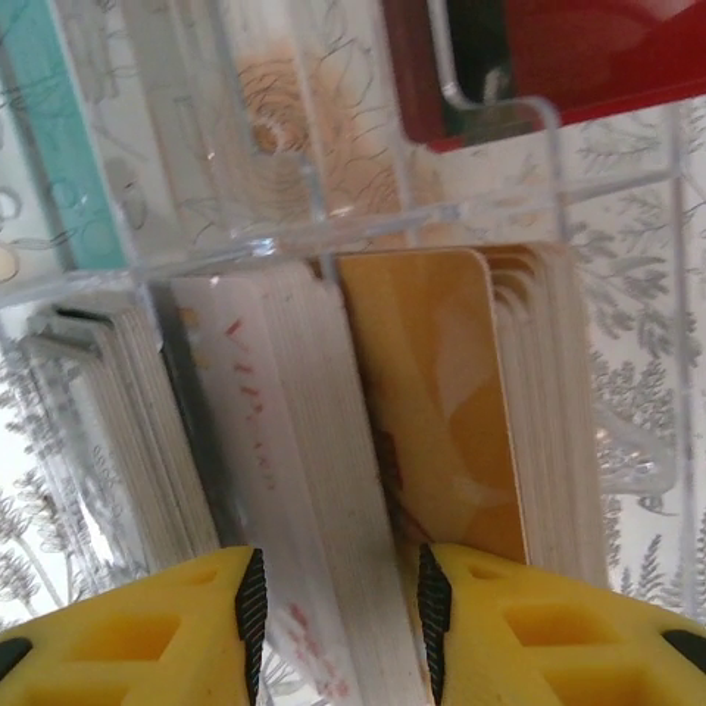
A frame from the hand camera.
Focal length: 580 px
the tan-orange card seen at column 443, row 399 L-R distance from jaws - Right by 1.4 centimetres
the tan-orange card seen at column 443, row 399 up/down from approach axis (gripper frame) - Up by 3.0 centimetres
